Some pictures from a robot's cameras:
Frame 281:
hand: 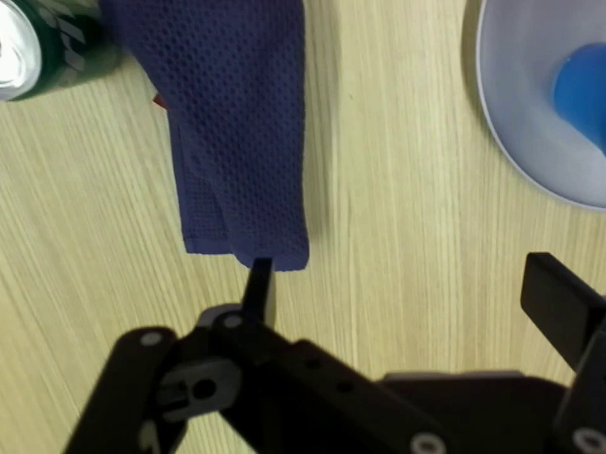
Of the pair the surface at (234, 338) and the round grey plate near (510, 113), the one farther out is the round grey plate near (510, 113).
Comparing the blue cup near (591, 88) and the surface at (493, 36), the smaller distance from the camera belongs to the blue cup near (591, 88).
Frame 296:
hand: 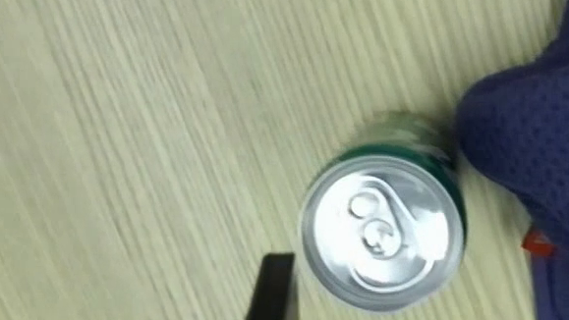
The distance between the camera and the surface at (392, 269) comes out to 23.3 centimetres.
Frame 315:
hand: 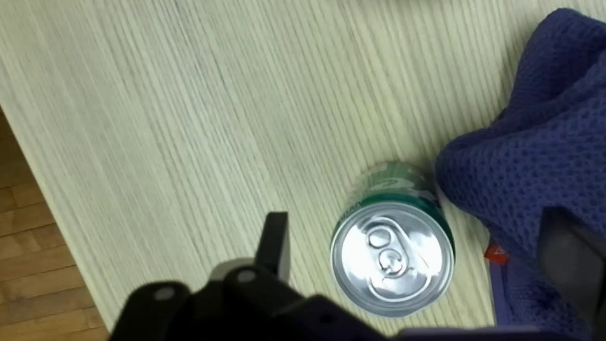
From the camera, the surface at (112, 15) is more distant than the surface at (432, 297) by 11.1 centimetres.
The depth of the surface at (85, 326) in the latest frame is 126.0 centimetres.
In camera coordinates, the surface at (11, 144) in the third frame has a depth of 119.2 centimetres.
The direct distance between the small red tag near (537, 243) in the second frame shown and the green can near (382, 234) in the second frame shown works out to 10.6 centimetres.
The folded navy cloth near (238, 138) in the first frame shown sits 28.2 centimetres from the camera.
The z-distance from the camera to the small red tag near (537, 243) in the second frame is 30.3 centimetres.
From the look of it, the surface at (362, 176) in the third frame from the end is 36.3 centimetres from the camera.
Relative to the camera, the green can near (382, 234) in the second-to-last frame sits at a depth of 23.2 centimetres.
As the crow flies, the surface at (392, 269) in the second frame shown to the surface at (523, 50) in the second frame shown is 13.4 centimetres.
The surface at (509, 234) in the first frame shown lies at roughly 38.2 centimetres from the camera.
